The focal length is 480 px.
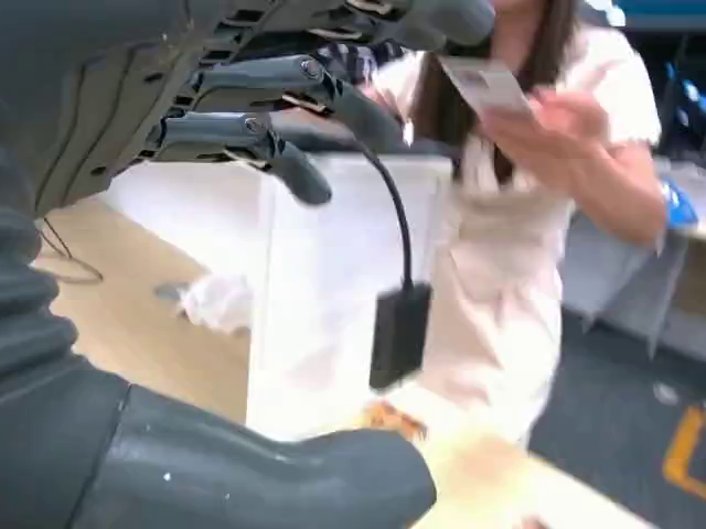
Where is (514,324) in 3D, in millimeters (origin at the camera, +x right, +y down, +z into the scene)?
(251, 93, 717)

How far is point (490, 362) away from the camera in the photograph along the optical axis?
0.712 m

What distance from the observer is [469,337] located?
28.46 inches

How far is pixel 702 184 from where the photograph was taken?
2133 millimetres

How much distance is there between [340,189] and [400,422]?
0.232 meters

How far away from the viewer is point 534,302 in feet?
2.377

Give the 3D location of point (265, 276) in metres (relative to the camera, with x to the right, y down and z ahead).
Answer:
(-0.060, 0.008, 0.337)

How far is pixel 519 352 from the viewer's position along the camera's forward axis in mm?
712

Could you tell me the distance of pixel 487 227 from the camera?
27.84 inches

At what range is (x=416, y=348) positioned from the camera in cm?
33.2

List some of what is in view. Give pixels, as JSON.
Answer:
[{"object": "dangling adapter", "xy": [398, 334]}]

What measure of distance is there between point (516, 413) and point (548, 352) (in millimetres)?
111

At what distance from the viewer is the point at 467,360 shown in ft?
2.396
